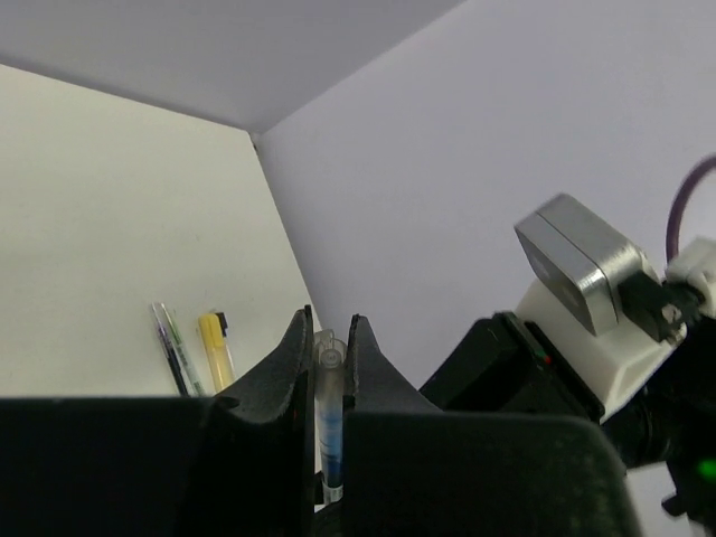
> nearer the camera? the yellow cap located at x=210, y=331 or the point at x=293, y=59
the yellow cap located at x=210, y=331
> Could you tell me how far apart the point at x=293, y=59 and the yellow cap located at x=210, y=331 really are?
41.8 cm
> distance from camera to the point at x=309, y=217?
82.4 cm
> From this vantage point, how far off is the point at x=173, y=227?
56.9 cm
